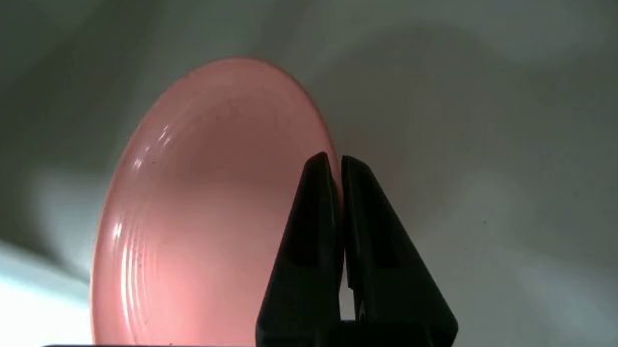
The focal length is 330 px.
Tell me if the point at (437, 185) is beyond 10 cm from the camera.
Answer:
Yes
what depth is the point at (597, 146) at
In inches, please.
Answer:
That's 7.7 in.
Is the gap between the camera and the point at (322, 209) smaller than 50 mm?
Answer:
No
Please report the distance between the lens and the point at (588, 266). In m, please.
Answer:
0.163 m from the camera.
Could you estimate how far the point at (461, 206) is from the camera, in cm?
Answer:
It's about 20.0 cm away.
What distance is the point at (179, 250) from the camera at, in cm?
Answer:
It's roughly 17.7 cm from the lens.
